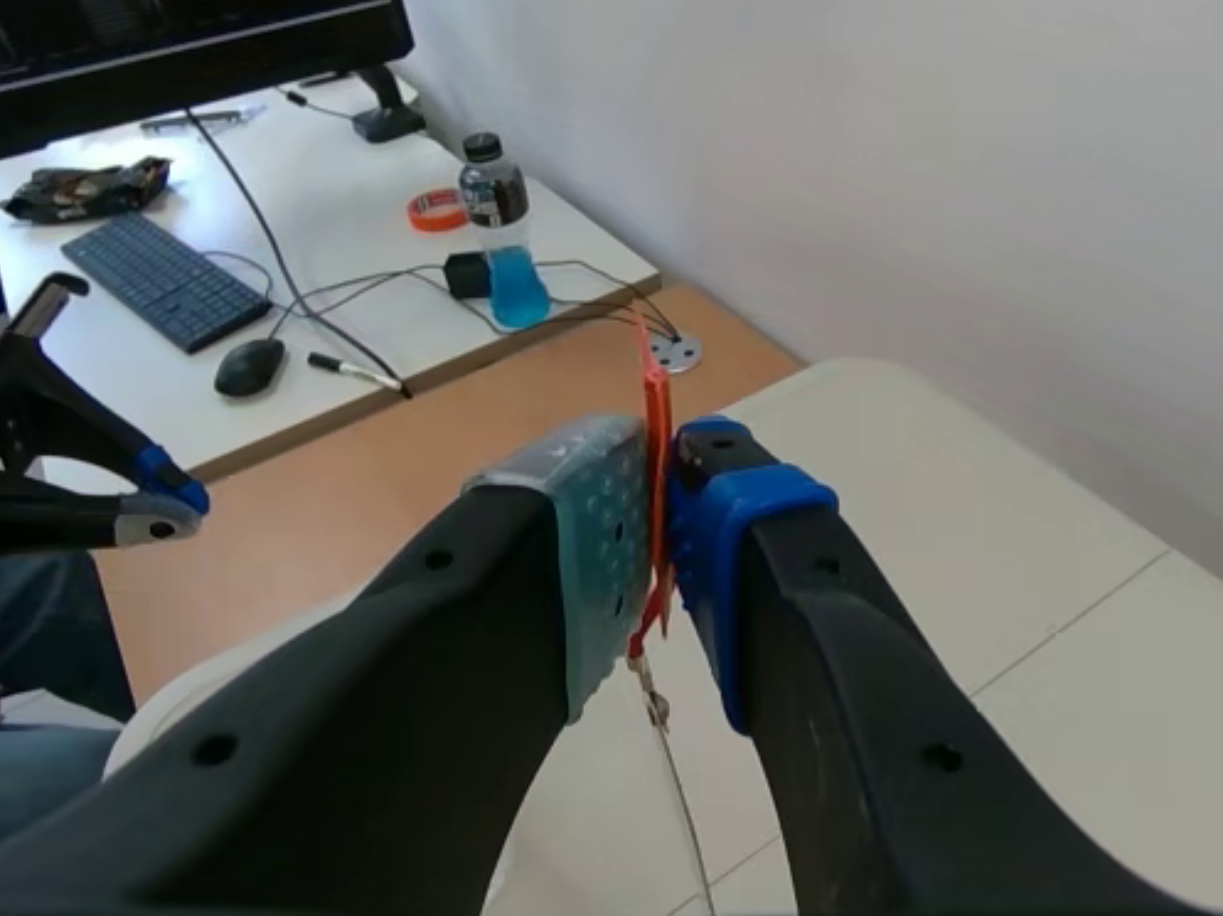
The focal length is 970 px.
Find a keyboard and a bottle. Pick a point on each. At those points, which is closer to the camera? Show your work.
Keyboard: at (168, 286), depth ≈ 122.4 cm
Bottle: at (490, 183), depth ≈ 102.4 cm
Depths: 102.4 < 122.4
Closer: bottle
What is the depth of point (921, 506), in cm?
59.8
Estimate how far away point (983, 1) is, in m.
0.676
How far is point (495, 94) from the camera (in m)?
1.474
